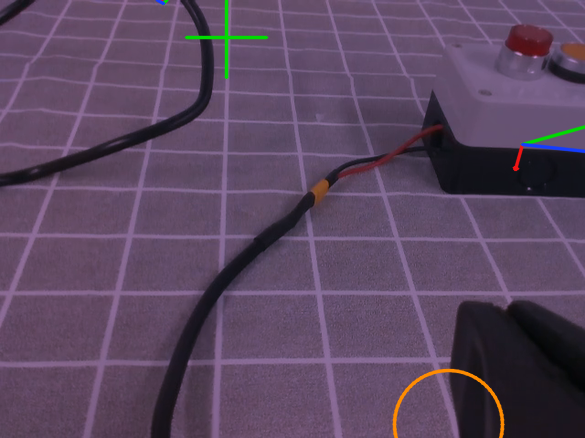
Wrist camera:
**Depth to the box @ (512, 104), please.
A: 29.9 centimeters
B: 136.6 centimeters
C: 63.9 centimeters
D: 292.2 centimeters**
A: 29.9 centimeters

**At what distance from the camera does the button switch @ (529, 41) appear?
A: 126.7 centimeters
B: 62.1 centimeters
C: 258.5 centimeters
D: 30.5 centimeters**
D: 30.5 centimeters

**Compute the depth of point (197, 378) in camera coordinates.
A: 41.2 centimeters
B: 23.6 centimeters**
B: 23.6 centimeters

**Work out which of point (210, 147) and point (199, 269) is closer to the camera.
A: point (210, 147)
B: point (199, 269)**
B: point (199, 269)

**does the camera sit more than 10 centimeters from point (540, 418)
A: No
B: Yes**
A: No

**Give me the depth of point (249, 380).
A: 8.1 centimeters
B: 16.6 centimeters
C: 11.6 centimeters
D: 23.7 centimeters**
D: 23.7 centimeters

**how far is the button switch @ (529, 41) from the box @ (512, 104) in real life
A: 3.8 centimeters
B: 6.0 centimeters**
A: 3.8 centimeters

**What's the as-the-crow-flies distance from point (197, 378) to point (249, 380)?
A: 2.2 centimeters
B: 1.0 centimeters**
A: 2.2 centimeters

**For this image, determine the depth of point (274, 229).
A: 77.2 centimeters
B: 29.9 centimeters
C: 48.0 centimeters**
B: 29.9 centimeters

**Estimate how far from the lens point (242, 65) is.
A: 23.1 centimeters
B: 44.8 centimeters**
B: 44.8 centimeters

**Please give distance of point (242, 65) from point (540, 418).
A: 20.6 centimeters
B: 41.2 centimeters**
B: 41.2 centimeters

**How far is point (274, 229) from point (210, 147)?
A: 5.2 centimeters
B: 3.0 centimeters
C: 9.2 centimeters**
C: 9.2 centimeters

